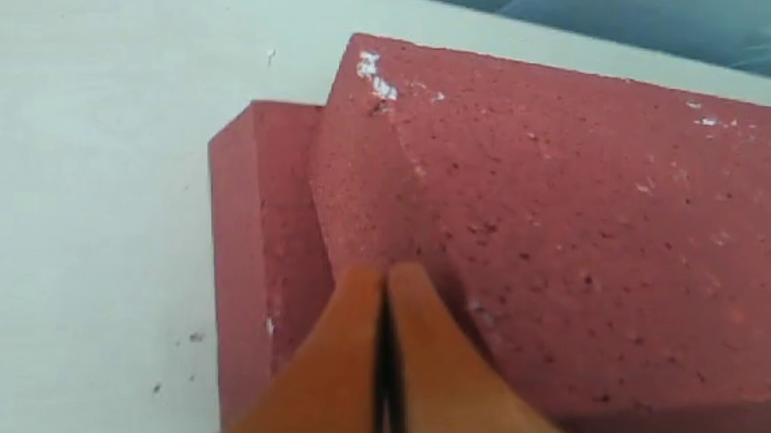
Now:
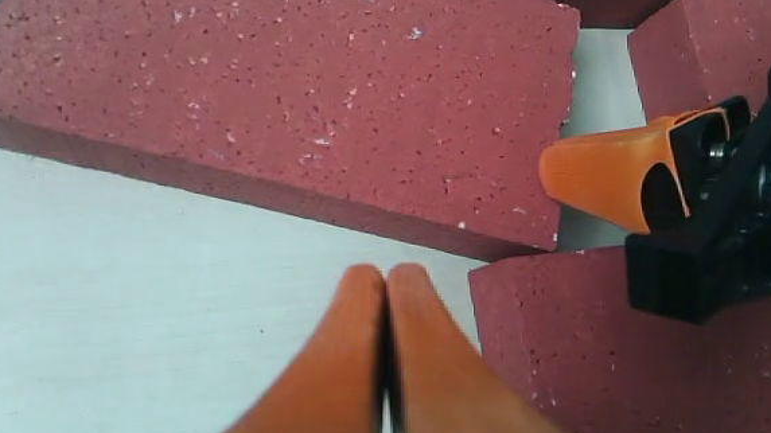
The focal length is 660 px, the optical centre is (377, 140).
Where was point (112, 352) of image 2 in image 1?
out of view
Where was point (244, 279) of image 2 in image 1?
out of view
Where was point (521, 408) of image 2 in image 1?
on the gripper
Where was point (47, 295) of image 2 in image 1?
out of view
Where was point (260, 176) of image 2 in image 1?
out of view
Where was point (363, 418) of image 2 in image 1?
on the gripper
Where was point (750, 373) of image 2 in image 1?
out of view
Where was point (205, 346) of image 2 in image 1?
out of view
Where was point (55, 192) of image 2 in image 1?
out of view
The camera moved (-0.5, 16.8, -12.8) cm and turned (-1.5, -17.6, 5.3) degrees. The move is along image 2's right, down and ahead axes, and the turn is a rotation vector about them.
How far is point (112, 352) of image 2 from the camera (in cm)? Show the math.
In image 1: out of view, so can't triangulate
Depth ≈ 26.7 cm
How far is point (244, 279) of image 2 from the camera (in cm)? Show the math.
In image 1: out of view, so can't triangulate
Depth ≈ 28.7 cm
